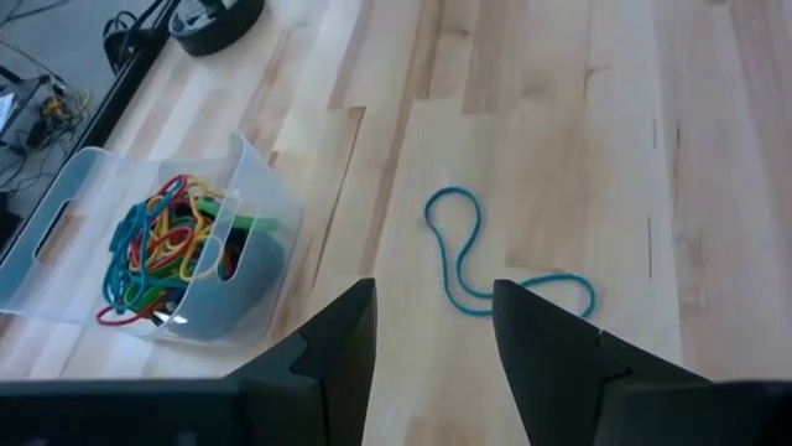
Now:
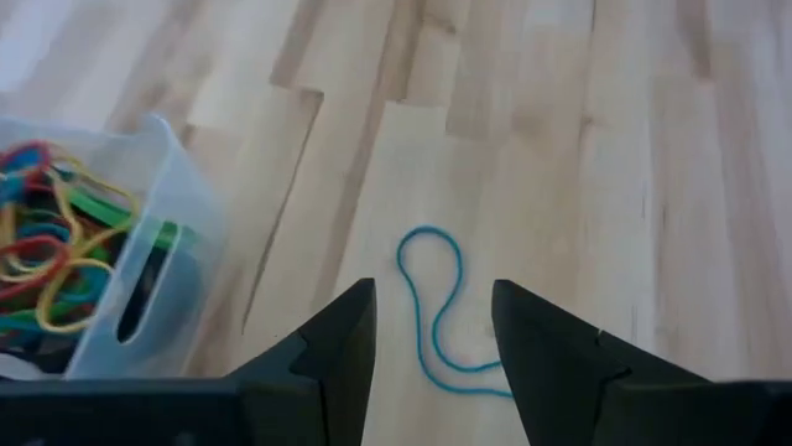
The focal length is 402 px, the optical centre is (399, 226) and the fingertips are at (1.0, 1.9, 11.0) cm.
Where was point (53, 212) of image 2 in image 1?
[190, 216]
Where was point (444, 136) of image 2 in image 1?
[461, 117]
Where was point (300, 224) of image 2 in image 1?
[351, 206]
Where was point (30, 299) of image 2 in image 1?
[177, 266]
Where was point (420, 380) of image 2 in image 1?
[445, 307]
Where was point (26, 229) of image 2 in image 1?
[174, 227]
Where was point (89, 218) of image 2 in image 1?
[209, 216]
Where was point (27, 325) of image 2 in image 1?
[175, 282]
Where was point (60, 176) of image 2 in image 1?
[192, 193]
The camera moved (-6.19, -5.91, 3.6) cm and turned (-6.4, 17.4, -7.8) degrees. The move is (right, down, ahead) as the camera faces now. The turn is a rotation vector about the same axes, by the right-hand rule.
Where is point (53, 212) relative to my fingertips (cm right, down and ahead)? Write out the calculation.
Match in image 1: (190, 216)
Lens distortion: small
Without the rotation = (190, 216) rotated by (6.4, -17.4, 7.8) degrees = (2, 116)
Shift in y = 116 − 212 = -96 px
Pixels from centre = 116 − 226 = -110 px
Depth = (focal length × move down − pixels from centre × move ahead) ÷ shift = (402 × (-5.91) − (-110) × 3.6) ÷ (-96) = (-2375.82 − (-396)) ÷ (-96) = -1979.82 ÷ (-96) = 20.6 cm
Right of the camera ≈ -18.0 cm
Down from the camera ≈ -0.7 cm
Offset = (right, down, depth) − fingertips = (-18.0, -0.7, 20.6) − (1.0, 1.9, 11.0) = (-19.0, -2.6, 9.6) cm
If I closed now, would that point be between the fingertips? no
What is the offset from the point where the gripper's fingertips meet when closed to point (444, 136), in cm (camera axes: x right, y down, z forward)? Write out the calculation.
Match in image 1: (461, 117)
Lens distortion: small
Without the rotation = (461, 117) rotated by (6.4, -17.4, 7.8) degrees = (356, 69)
Shift in x = 356 − 444 = -88 px
Pixels from centre = 356 − 399 = -43 px
Depth = (focal length × move right − pixels from centre × move ahead) ÷ shift = (402 × (-6.19) − (-43) × 3.6) ÷ (-88) = (-2488.38 − (-154.8)) ÷ (-88) = -2333.58 ÷ (-88) = 26.5 cm
Right of the camera = (x − centre x) × depth ÷ focal length = (444 − 399) × 26.5 ÷ 402 = 3.0 cm
Down from the camera = (y − centre y) × depth ÷ focal length = (136 − 226) × 26.5 ÷ 402 = -5.9 cm
Offset = (right, down, depth) − fingertips = (3.0, -5.9, 26.5) − (1.0, 1.9, 11.0) = (2.0, -7.8, 15.5) cm
If I closed now, would that point be between the fingertips? no
